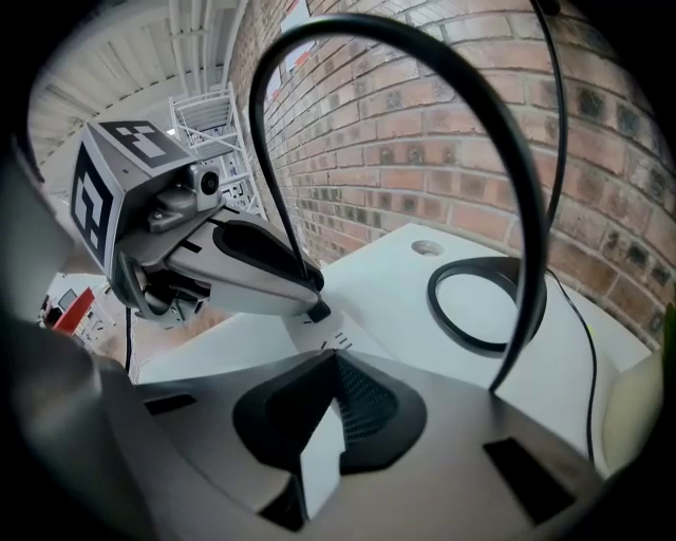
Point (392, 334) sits 0.15 m from the camera.
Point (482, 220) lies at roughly 0.23 m from the camera.
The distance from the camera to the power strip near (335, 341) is 0.12 m.
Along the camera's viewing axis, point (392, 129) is 0.28 m out.
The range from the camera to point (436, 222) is 0.31 m.
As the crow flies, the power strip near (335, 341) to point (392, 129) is 0.42 m.
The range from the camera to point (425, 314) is 0.16 m.
